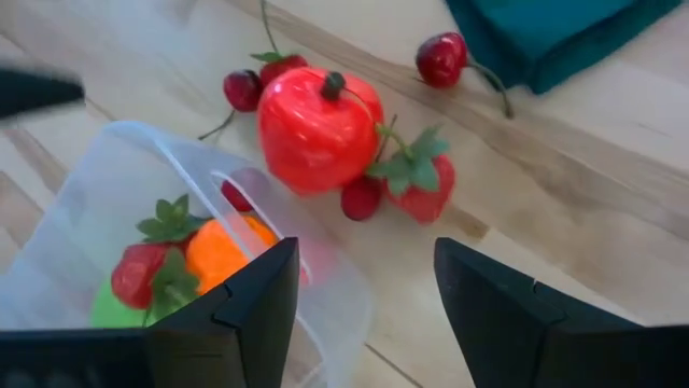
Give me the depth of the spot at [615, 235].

14.6 centimeters

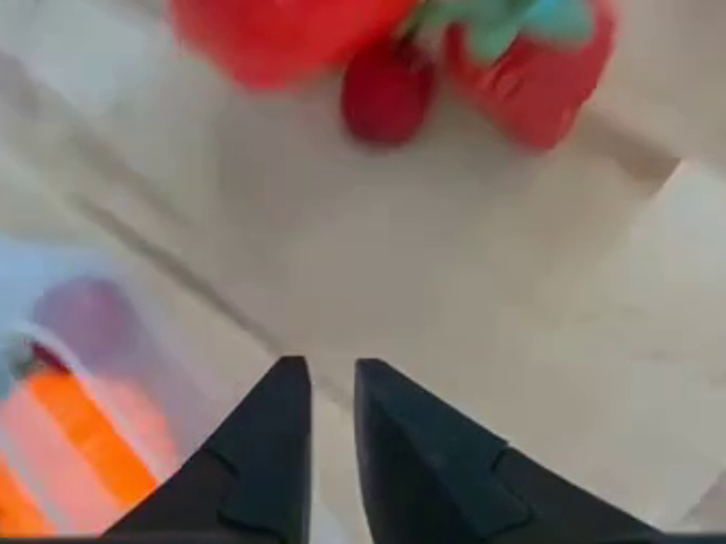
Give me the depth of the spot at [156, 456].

17.8 centimeters

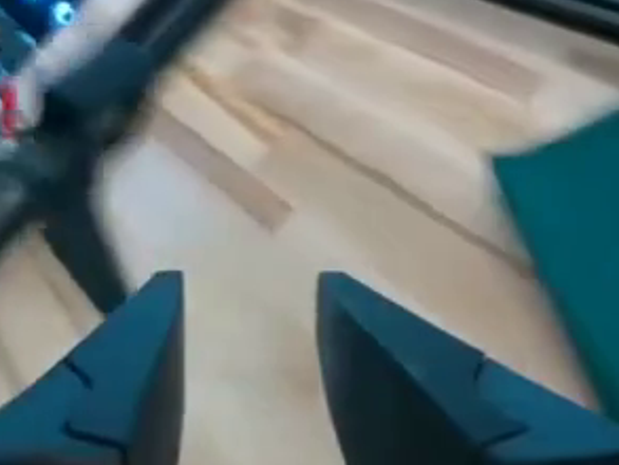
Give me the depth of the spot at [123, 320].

8.4 centimeters

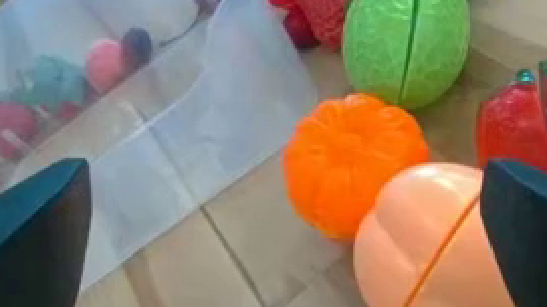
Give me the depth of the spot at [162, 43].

38.4 centimeters

